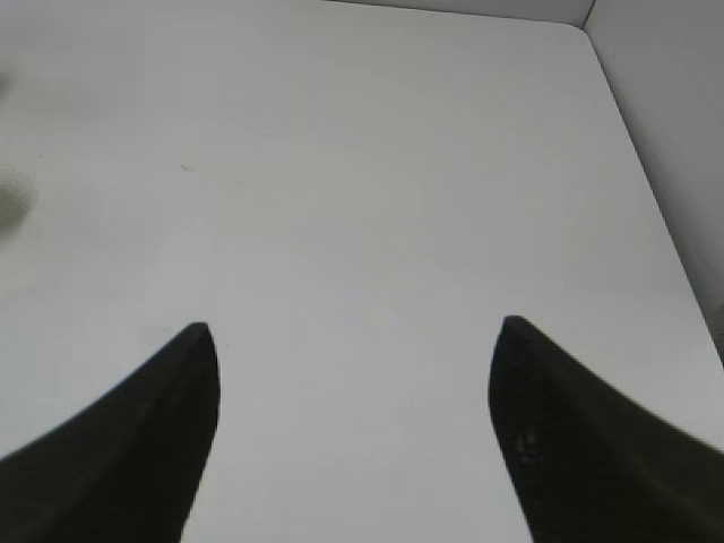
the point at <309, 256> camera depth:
0.405 m
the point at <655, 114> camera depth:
0.490 m
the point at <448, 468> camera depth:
0.325 m
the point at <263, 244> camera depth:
0.408 m
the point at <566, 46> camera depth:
0.576 m
